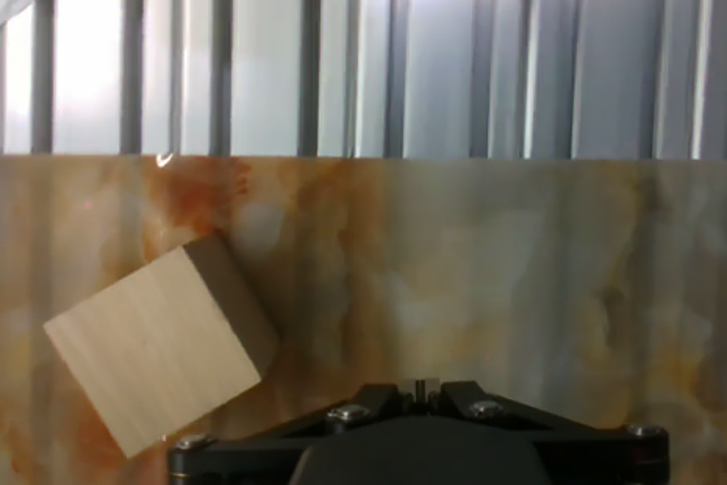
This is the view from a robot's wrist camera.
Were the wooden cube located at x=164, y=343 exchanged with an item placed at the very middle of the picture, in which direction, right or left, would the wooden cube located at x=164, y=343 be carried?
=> right
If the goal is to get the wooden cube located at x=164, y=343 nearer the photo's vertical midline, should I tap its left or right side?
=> left
